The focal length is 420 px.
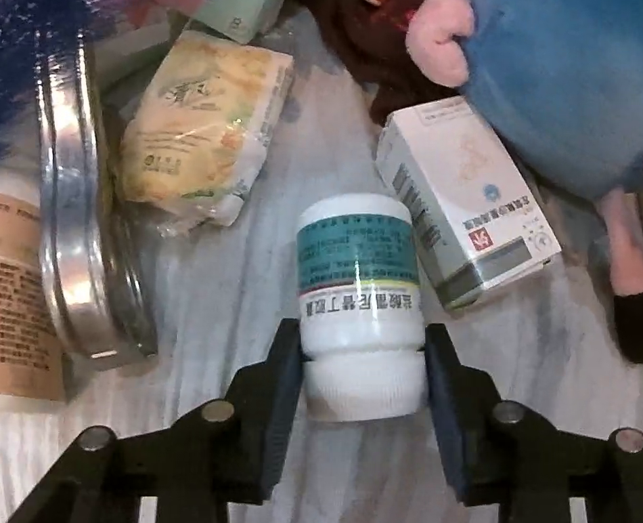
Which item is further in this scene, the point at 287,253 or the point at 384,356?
the point at 287,253

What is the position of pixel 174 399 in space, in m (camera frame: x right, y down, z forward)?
(-0.046, 0.043, 0.118)

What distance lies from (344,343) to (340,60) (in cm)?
11.8

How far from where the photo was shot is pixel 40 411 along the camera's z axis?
0.372 ft

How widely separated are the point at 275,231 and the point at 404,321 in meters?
0.05

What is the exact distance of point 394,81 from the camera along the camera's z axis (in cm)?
15.2

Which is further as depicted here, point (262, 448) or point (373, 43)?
point (373, 43)

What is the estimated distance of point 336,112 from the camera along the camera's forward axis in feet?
0.50

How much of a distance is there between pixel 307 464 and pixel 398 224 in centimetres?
7.7

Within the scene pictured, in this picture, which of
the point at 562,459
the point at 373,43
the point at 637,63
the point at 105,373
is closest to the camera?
the point at 562,459

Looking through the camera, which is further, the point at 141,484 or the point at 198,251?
the point at 198,251

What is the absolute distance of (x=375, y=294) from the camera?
108 mm

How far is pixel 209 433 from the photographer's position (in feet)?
0.25

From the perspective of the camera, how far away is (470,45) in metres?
0.13

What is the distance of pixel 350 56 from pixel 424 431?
14.4cm

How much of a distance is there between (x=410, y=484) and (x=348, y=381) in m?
0.04

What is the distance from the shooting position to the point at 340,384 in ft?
0.34

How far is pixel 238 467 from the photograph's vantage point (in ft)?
0.23

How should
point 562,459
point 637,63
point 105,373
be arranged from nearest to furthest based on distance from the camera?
point 562,459 → point 637,63 → point 105,373

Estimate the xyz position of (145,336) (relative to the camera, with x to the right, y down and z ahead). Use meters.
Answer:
(-0.053, 0.023, 0.116)

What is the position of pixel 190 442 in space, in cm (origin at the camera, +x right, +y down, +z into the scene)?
(-2.6, 3.5, 7.2)

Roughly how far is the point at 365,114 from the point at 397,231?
61 mm

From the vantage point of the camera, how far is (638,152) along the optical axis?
10.9cm
